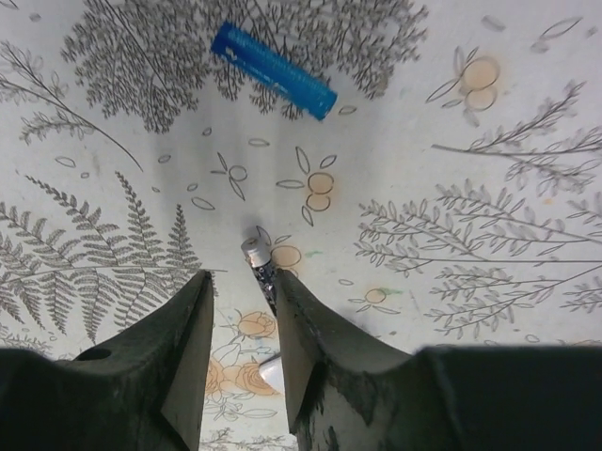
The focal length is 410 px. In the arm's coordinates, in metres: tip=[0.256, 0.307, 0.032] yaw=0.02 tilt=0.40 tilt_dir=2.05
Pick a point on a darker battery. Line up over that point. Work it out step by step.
Darker battery: pixel (259, 266)
Going straight down, the gripper lands at: (254, 247)
Offset right in the picture ~ 0.002 m
Offset up in the picture ~ -0.007 m
Picture right, in the arm's axes = (cos(yaw), sin(yaw)) = (cos(0.02), sin(0.02)) = (1.000, 0.020)
Picture up, in the arm's axes = (-sin(yaw), cos(yaw)) = (-0.020, 1.000)
Move = offset right * picture right + offset up * picture up = 0.002 * (1.000, 0.020) + (-0.007) * (-0.020, 1.000) = (0.002, -0.007) m
New position = tip + move = (0.256, 0.307) + (0.002, -0.007) = (0.258, 0.300) m
Distance to move = sqrt(0.002**2 + (-0.007)**2) = 0.007 m
Lined up before moving (within 0.02 m)? 0.007 < 0.02, so yes
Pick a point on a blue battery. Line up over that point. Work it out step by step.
Blue battery: pixel (274, 70)
Going straight down, the gripper lands at: (254, 247)
Offset right in the picture ~ 0.007 m
Offset up in the picture ~ 0.071 m
Picture right, in the arm's axes = (cos(yaw), sin(yaw)) = (cos(0.02), sin(0.02)) = (1.000, 0.020)
Picture up, in the arm's axes = (-sin(yaw), cos(yaw)) = (-0.020, 1.000)
Move = offset right * picture right + offset up * picture up = 0.007 * (1.000, 0.020) + 0.071 * (-0.020, 1.000) = (0.006, 0.071) m
New position = tip + move = (0.256, 0.307) + (0.006, 0.071) = (0.262, 0.378) m
Distance to move = sqrt(0.006**2 + 0.071**2) = 0.071 m
Lined up before moving (within 0.02 m)? 0.071 >= 0.02, so no
